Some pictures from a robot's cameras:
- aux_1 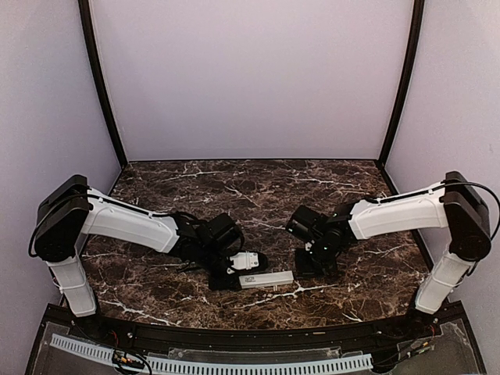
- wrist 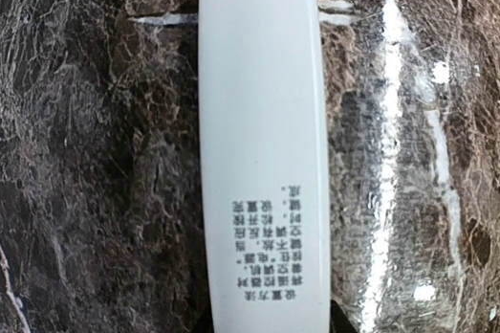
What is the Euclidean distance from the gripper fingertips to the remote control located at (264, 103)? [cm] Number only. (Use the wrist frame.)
7
